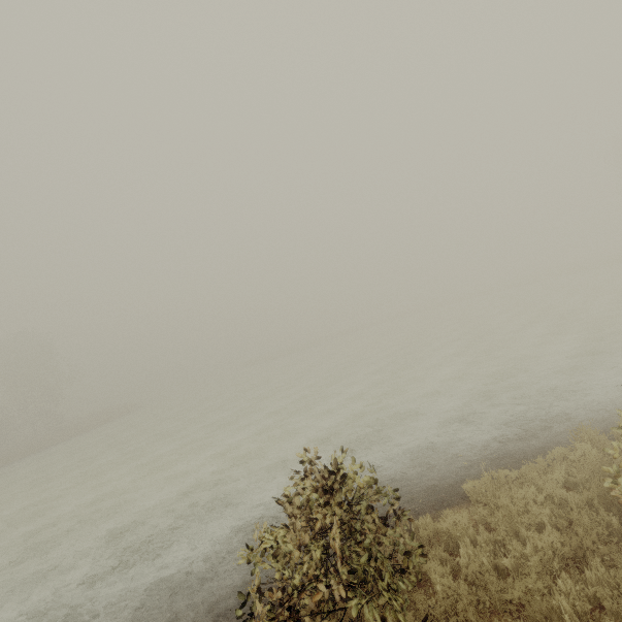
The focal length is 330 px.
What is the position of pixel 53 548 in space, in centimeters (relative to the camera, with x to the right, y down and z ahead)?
(-860, 792, 1082)

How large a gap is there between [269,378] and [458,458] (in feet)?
99.8

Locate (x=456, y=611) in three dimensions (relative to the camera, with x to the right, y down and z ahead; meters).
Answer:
(1.87, 3.89, 4.34)

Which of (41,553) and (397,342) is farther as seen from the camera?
(397,342)

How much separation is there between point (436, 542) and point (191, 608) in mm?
4760

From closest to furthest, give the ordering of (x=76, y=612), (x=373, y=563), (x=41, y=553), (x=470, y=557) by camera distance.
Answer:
(x=373, y=563) < (x=470, y=557) < (x=76, y=612) < (x=41, y=553)

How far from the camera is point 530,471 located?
6.25 metres

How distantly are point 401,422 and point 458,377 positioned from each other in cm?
559

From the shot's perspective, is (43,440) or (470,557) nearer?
(470,557)

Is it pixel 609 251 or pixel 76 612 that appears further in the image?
pixel 609 251

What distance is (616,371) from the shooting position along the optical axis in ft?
37.2

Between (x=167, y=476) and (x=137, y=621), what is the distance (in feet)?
30.0

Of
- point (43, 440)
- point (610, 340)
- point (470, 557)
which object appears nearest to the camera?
point (470, 557)

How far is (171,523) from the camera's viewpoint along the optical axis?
32.9 ft

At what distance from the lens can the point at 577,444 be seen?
6.83 meters

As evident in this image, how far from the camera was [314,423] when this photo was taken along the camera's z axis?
52.8ft

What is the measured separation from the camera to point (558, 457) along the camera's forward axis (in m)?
7.05

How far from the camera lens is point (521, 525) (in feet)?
17.6

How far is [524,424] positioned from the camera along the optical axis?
9.51m

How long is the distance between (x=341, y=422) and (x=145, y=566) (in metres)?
8.81

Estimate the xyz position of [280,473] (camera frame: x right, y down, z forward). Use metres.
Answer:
(-1.07, 5.57, 11.24)

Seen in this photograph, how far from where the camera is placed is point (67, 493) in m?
16.5
